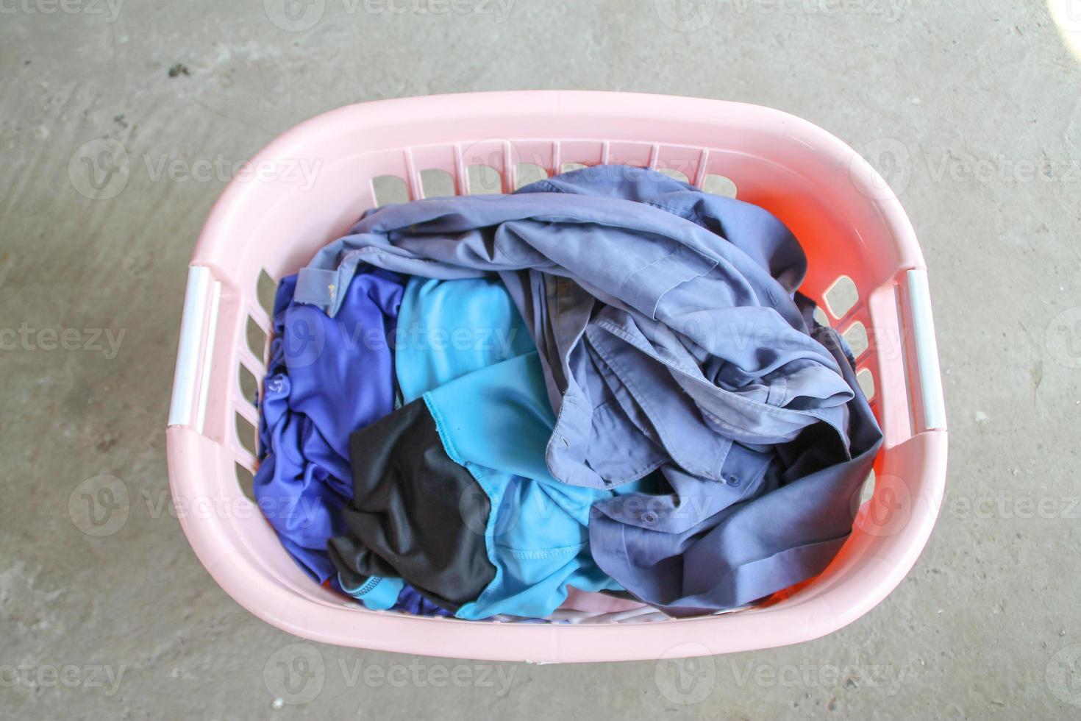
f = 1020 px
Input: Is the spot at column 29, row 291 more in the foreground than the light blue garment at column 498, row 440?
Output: no
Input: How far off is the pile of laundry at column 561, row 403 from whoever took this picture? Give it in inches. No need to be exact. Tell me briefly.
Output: 30 inches, roughly.
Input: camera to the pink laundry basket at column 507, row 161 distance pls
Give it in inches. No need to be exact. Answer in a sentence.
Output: I'd estimate 34 inches.
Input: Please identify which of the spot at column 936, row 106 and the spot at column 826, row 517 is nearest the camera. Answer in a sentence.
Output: The spot at column 826, row 517 is nearer.
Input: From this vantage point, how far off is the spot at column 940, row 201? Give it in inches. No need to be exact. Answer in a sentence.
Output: I'd estimate 45 inches.
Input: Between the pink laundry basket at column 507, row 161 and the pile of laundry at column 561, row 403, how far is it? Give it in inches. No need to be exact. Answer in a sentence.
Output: My estimate is 9 inches.
